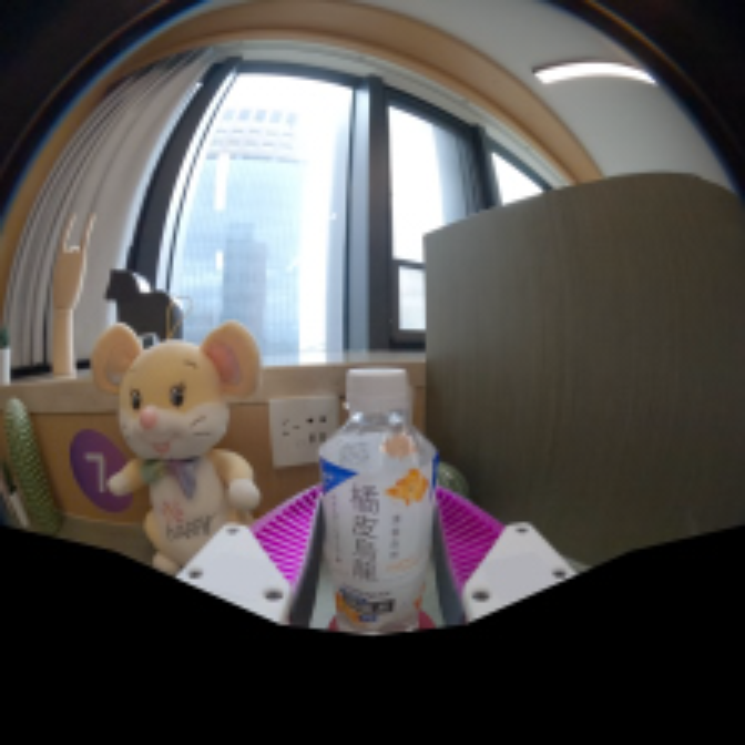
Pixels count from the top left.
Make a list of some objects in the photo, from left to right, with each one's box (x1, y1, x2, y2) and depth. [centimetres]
- plush mouse toy: [90, 323, 259, 575]; 19.4 cm
- black horse figurine: [106, 269, 183, 339]; 29.3 cm
- white power outlet: [269, 396, 339, 466]; 34.5 cm
- green cactus: [439, 462, 469, 499]; 31.2 cm

